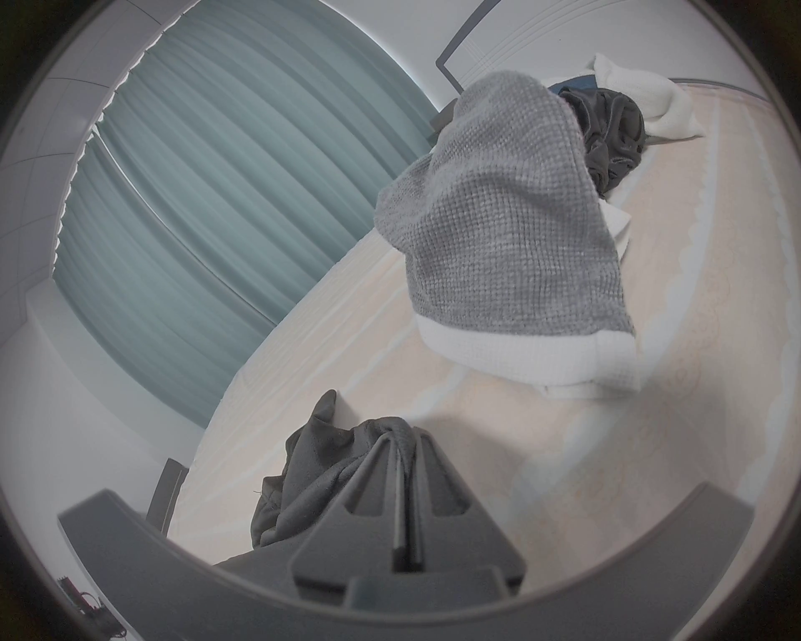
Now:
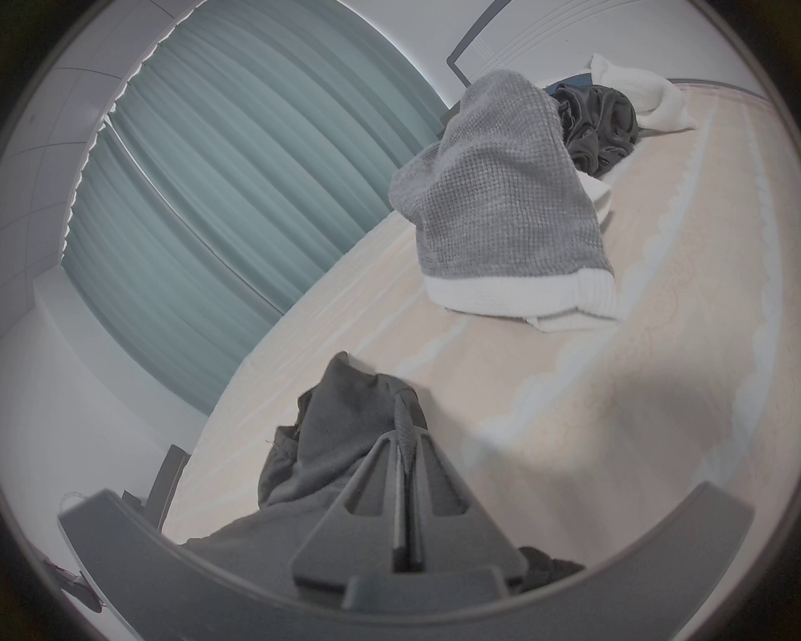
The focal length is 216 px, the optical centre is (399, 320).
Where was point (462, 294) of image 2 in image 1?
[458, 345]
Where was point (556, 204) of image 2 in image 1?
[574, 246]
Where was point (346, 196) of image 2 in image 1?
[337, 203]
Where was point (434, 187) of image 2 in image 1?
[425, 219]
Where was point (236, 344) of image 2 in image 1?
[229, 356]
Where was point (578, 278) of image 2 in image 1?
[596, 343]
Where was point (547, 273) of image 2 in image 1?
[560, 333]
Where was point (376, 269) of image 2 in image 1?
[367, 289]
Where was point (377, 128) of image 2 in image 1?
[367, 134]
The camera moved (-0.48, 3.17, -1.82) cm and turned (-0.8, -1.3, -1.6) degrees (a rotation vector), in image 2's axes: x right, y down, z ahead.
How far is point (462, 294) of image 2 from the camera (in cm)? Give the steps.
Match in image 1: (458, 345)
Lens distortion: small
With the camera's turn undone = (458, 345) rotated by (0.8, 1.3, 1.6) degrees = (463, 344)
Shift in y = 344 − 294 = 50 px
Pixels from centre = 344 − 320 = 24 px
Depth = (focal length × move down − pixels from centre × move ahead) / shift = (216 × 3.17 − 24 × (-1.82)) / 50 = (684.72 − (-43.68)) / 50 = 728.4 / 50 = 14.6 cm
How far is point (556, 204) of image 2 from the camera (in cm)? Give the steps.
Match in image 1: (574, 246)
Lens distortion: too large to triangulate
Depth ≈ 9.3 cm
